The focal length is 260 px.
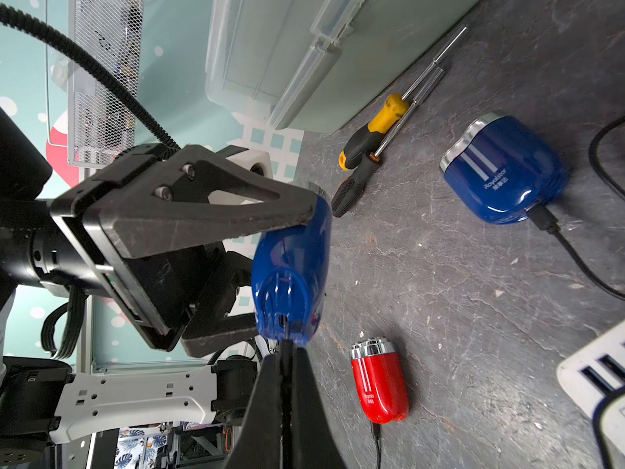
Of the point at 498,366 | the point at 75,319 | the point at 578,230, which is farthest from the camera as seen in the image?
the point at 498,366

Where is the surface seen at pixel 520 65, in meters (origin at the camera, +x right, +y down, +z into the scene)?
(0.155, -0.119, 0.215)

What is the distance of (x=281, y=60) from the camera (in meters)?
0.303

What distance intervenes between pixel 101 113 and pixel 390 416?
52.7 cm

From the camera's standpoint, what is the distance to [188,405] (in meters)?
0.351

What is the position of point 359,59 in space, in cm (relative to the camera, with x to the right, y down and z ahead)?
(4.8, -17.5, 28.4)

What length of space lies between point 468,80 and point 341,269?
248 mm

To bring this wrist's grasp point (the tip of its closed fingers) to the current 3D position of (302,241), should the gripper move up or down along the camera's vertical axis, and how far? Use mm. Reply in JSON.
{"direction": "up", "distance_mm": 45}

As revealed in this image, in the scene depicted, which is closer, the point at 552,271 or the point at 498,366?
the point at 552,271

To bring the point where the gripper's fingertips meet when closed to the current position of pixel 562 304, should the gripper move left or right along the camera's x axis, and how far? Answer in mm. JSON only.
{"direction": "right", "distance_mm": 163}

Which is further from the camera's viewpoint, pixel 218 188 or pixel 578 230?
pixel 578 230

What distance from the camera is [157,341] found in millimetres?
156

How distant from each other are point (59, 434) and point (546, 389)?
0.464 metres

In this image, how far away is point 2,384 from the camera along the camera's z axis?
0.274 meters

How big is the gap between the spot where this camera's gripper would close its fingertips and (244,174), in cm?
9.0

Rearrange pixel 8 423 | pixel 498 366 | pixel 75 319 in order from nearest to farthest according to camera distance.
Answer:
pixel 75 319 → pixel 498 366 → pixel 8 423

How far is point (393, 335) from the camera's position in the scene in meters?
0.296

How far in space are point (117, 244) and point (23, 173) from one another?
8.6 centimetres

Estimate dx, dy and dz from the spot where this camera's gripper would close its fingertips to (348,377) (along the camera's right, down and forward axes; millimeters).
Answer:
(55, 126, 261)

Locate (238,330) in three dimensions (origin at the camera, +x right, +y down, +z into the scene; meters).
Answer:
(-0.043, 0.050, 0.144)

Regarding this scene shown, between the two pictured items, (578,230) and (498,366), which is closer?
(578,230)

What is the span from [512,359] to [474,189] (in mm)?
113

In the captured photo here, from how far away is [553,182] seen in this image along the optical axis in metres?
0.178

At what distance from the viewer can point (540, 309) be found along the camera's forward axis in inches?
7.54

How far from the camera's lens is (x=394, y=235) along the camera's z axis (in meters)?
0.309

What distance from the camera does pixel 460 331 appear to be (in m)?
0.235

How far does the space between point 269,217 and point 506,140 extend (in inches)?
6.83
